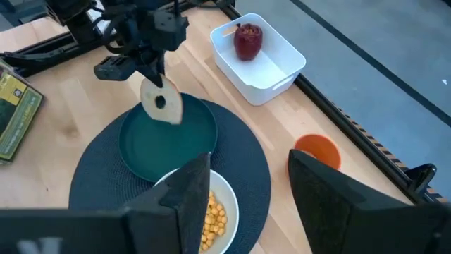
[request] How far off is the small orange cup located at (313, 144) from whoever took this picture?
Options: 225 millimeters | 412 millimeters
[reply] 412 millimeters
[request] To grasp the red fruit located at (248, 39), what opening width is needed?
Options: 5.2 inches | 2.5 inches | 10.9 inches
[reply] 2.5 inches
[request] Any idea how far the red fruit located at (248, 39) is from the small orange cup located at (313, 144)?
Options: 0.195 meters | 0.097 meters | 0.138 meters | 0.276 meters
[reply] 0.276 meters
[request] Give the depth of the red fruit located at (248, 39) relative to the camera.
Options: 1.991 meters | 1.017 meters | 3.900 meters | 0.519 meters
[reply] 0.519 meters
